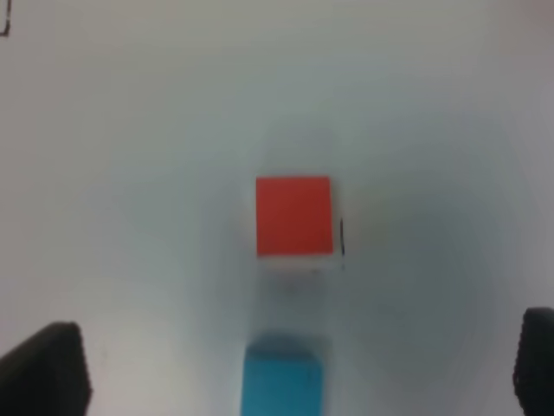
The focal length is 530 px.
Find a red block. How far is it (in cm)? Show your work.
Location: (295, 217)
Endpoints: (294, 176), (294, 256)
Size in pixels = 256 - 176 = 80 px
True size ≈ 4.2 cm
Distance = focal length × true size / size in pixels = 530 × 4.2 / 80 = 27.8 cm
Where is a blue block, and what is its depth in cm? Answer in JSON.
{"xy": [283, 380], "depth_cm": 26.2}
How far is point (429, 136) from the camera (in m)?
0.325
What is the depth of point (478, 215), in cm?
31.7
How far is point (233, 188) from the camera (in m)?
0.311
